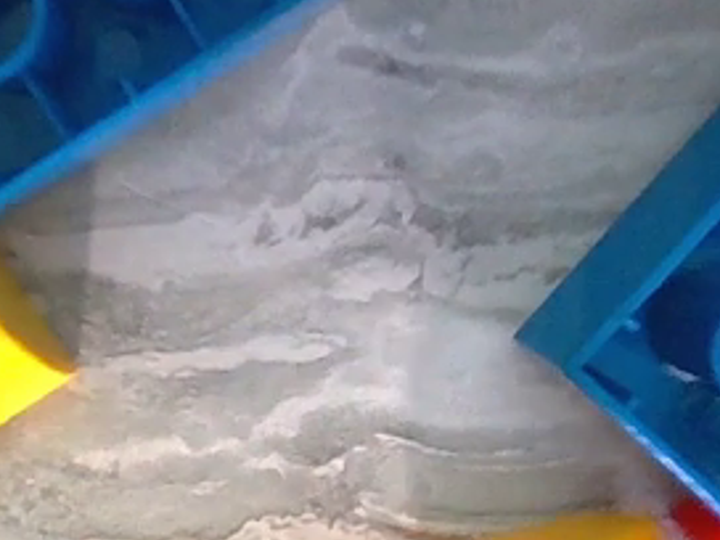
Question: Is the spot at (93, 133) less than 220mm out from the lens?
Answer: yes

Question: Is the spot at (101, 22) less than 200mm out from the lens?
Answer: yes

Question: Is the spot at (385, 125) less than 50mm out from the lens?
Answer: no

Question: Is the spot at (483, 440) less than 60mm out from the lens?
Answer: no

Question: Is the spot at (562, 536) less than 200mm out from the lens?
Answer: yes

